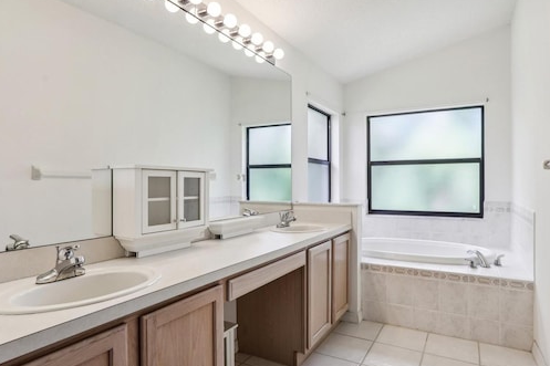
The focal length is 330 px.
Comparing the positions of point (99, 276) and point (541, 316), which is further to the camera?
point (541, 316)

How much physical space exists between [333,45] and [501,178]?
2153 millimetres

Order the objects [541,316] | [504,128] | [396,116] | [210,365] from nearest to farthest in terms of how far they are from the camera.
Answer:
[210,365] → [541,316] → [504,128] → [396,116]

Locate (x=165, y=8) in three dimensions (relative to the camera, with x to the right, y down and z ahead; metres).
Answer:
(-0.57, -0.92, 1.80)

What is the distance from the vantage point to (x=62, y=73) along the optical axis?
4.39 ft

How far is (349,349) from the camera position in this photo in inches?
86.4

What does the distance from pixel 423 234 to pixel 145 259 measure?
10.1 ft

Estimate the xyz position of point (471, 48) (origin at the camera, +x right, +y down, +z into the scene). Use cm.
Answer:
(208, -142, 340)

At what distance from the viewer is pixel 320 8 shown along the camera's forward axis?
249 cm

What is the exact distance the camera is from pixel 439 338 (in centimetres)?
231

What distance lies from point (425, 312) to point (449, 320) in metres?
0.17

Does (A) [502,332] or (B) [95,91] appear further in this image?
(A) [502,332]

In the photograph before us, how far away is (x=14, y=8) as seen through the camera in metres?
1.21

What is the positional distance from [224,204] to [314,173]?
1698mm

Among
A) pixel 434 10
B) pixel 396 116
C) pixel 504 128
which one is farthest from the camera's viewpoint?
pixel 396 116

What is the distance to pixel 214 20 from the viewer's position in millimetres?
2119

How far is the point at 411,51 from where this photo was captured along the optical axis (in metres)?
3.49

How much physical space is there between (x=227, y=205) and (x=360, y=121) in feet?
8.10

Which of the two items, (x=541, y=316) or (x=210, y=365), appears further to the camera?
(x=541, y=316)

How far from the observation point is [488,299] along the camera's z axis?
2.22 meters

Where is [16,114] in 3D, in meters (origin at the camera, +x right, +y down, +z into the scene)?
(-0.89, -0.24, 1.21)

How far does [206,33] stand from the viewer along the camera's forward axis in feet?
6.85

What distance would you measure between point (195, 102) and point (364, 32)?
5.98 ft
